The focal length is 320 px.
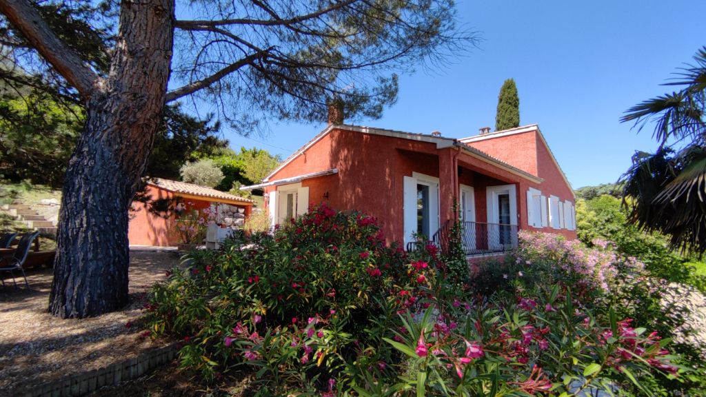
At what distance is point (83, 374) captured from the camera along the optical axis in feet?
9.04

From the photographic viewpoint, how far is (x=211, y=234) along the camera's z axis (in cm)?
1018

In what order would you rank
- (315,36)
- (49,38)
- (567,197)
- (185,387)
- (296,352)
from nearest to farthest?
(296,352)
(185,387)
(49,38)
(315,36)
(567,197)

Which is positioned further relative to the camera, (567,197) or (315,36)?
(567,197)

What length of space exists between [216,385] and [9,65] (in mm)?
7793

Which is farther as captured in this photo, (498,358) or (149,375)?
(149,375)

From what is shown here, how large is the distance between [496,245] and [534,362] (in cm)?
1067

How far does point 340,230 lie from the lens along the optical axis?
489 centimetres

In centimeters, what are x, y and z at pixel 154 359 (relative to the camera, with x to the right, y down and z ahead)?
(-204, 165, 326)

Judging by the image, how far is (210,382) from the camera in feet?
9.98

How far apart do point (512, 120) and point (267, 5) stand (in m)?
18.2

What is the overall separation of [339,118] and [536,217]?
9.55m

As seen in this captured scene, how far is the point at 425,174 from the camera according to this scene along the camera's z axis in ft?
32.2

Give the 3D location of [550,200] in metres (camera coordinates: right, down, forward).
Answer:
(9.20, 0.08, 14.77)

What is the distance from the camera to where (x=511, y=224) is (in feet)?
37.9

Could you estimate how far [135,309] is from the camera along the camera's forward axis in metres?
4.44

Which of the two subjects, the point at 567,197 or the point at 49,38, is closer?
the point at 49,38

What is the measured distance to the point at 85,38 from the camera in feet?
20.2

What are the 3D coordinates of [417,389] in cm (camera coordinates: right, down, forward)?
(23, 68, 113)

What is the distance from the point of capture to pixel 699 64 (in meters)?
4.18

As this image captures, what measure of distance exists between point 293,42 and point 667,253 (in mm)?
13467

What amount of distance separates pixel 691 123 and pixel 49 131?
11451mm

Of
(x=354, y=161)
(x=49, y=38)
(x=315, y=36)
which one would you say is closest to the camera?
(x=49, y=38)
